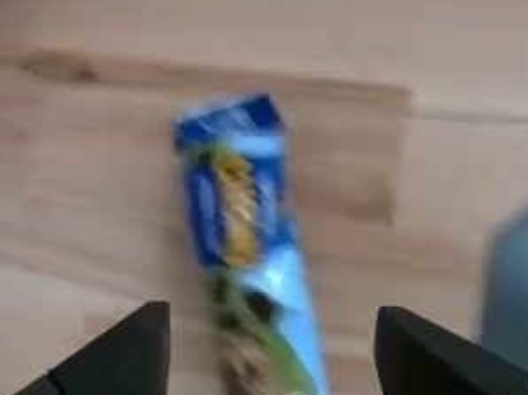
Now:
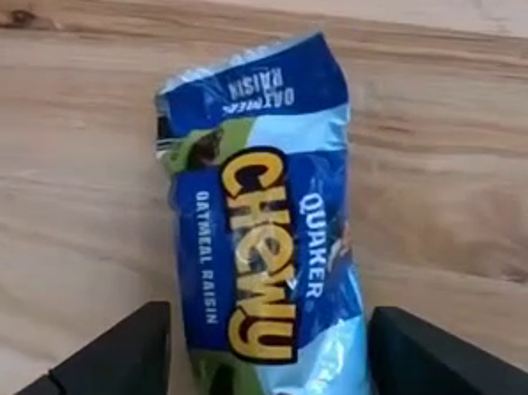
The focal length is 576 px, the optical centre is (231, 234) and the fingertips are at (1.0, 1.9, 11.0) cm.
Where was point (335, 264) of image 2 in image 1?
[281, 217]
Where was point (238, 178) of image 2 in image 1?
[226, 172]
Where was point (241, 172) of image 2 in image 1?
[228, 170]
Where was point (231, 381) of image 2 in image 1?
[225, 286]
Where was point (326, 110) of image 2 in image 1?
[274, 134]
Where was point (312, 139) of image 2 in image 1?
[267, 150]
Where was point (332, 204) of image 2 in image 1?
[279, 186]
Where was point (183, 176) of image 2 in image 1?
[193, 173]
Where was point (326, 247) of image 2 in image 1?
[276, 208]
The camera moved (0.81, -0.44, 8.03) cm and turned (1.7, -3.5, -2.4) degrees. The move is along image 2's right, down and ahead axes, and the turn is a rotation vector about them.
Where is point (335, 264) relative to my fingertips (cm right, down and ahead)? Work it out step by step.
In image 1: (281, 217)
Lens distortion: small
With the camera's turn undone = (281, 217) rotated by (-1.7, 3.5, 2.4) degrees = (317, 237)
Parallax in y = 237 - 264 = -27 px
Pixels from centre = 237 - 234 = 3 px
Depth = (focal length * move down - pixels from centre * move ahead) / parallax = (576 * (-0.44) - 3 * 8.03) / (-27) = (-253.44 - 24.09) / (-27) = -277.53 / (-27) = 10.3 cm
Right of the camera = (x - centre x) * depth / focal length = (335 - 231) * 10.3 / 576 = 1.9 cm
Down from the camera = (y - centre y) * depth / focal length = (264 - 234) * 10.3 / 576 = 0.5 cm
Offset = (right, down, depth) - fingertips = (1.9, 0.5, 10.3) - (1.0, 1.9, 11.0) = (0.9, -1.4, -0.7) cm
If I closed now, would that point be between the fingertips? maybe
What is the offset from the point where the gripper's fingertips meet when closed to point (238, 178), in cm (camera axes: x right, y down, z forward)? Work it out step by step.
In image 1: (226, 172)
Lens distortion: small, but the parallax is too slight for a reliable depth
Depth ≈ 9.6 cm
Right of the camera = (x - centre x) * depth / focal length = (238 - 231) * 9.6 / 576 = 0.1 cm
Down from the camera = (y - centre y) * depth / focal length = (178 - 234) * 9.6 / 576 = -0.9 cm
Offset = (right, down, depth) - fingertips = (0.1, -0.9, 9.6) - (1.0, 1.9, 11.0) = (-0.9, -2.8, -1.4) cm
If I closed now, would that point be between the fingertips? no
